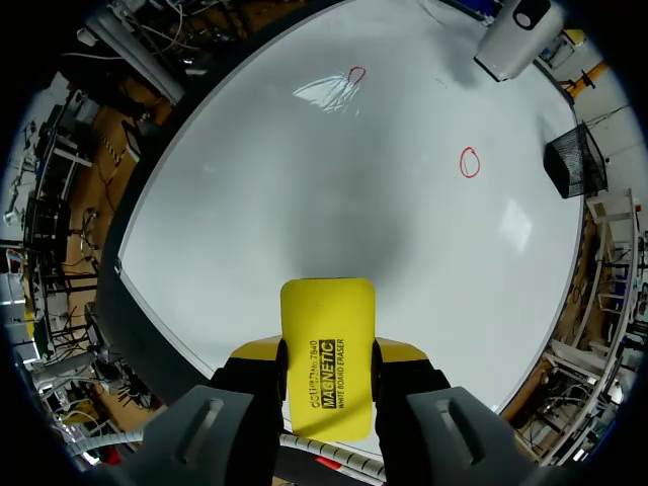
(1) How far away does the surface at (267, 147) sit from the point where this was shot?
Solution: 7.4 in
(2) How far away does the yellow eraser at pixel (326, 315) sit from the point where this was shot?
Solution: 3.7 in
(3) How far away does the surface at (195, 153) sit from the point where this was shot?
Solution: 7.5 in
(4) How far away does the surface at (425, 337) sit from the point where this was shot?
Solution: 6.9 in
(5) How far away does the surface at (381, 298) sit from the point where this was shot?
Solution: 7.0 in
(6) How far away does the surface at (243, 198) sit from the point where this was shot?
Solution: 7.3 in
